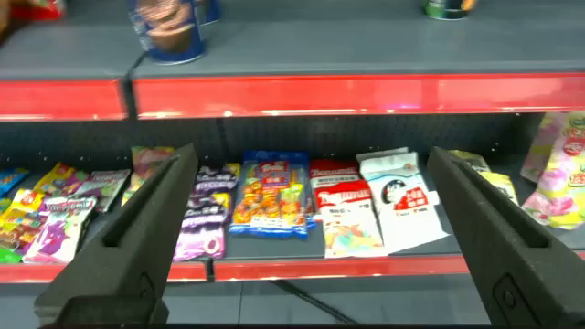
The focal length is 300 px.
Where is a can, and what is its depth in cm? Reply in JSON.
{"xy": [163, 19], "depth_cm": 28.7}
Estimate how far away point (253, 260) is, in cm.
59.8
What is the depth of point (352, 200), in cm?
64.4
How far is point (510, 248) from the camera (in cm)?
7.7
